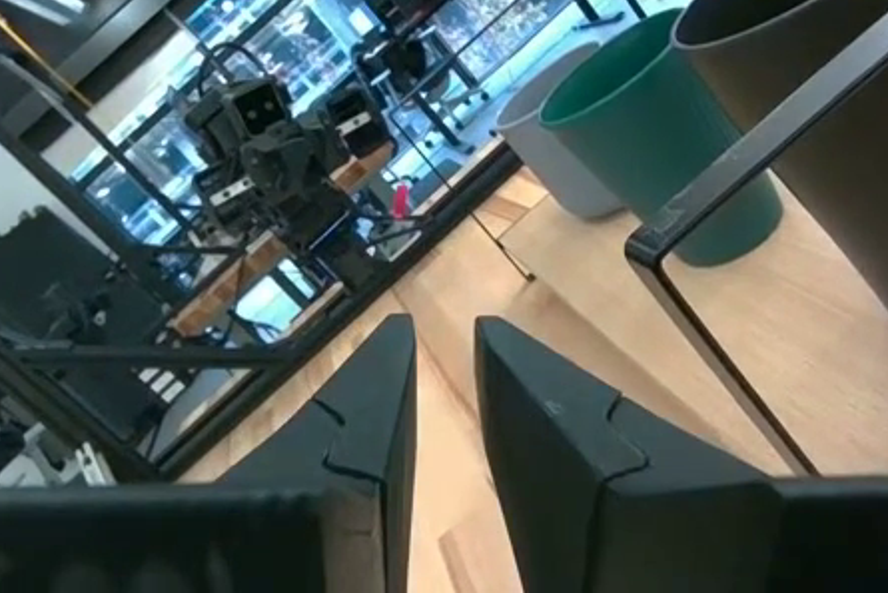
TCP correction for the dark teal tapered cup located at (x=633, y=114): Right by 8.6 cm, up by 0.6 cm
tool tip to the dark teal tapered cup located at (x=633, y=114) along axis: 17.1 cm
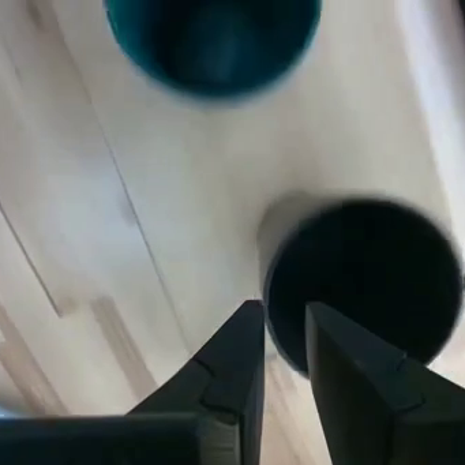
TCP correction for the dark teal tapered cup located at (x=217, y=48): Left by 3.3 cm, up by 7.2 cm
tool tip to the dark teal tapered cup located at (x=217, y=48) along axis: 20.0 cm
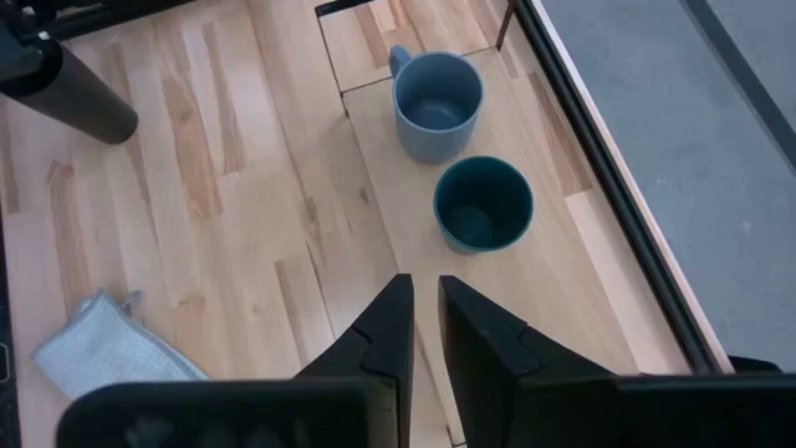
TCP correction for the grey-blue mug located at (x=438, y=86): Right by 3.4 cm, up by 3.9 cm
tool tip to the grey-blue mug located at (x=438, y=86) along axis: 36.7 cm
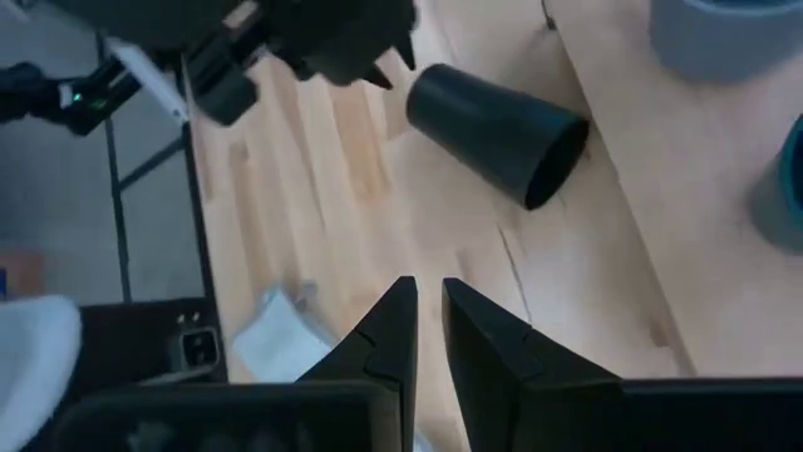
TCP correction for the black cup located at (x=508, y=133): Right by 6.6 cm, up by 1.4 cm
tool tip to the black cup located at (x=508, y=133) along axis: 19.7 cm
